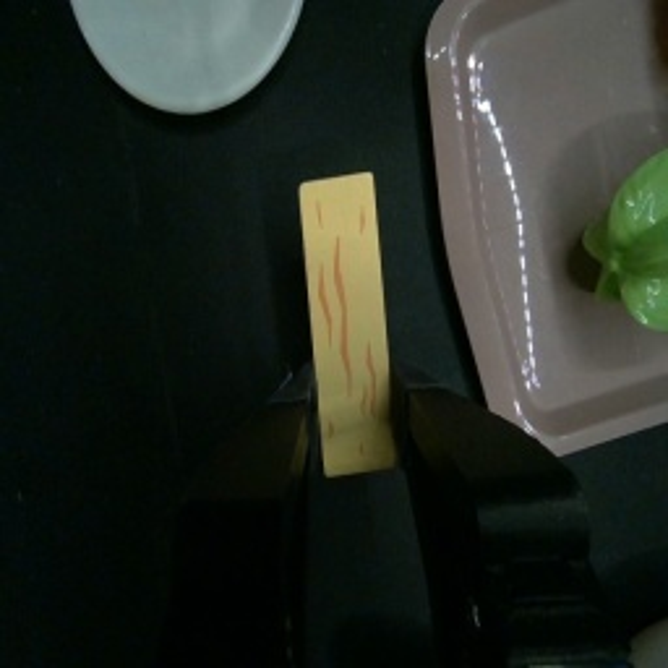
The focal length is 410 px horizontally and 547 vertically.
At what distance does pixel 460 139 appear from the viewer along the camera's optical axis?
0.17 metres

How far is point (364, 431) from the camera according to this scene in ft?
0.42

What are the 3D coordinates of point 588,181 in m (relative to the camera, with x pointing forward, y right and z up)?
(0.176, 0.110, 0.050)

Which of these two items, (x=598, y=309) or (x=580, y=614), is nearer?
(x=580, y=614)

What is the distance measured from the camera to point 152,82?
6.59 inches

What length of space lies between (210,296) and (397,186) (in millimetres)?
91

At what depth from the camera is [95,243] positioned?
18.3 centimetres

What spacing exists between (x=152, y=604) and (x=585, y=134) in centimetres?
24.9

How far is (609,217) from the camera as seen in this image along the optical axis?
15.1 centimetres

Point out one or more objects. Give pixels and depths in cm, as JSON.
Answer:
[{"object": "yellow egg block", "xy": [348, 319], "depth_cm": 12.8}, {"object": "counter", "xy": [157, 288], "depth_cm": 18.3}, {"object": "pink tray", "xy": [510, 236], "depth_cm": 17.7}]

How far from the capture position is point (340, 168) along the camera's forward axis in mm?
180

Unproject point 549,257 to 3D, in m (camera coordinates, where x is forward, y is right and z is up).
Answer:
(0.177, 0.094, 0.026)

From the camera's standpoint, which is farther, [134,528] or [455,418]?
[134,528]

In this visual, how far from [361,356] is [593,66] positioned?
14.4cm

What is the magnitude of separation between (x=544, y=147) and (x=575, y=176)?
0.054 ft

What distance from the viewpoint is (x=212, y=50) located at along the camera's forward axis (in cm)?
16.9

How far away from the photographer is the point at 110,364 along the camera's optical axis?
185mm
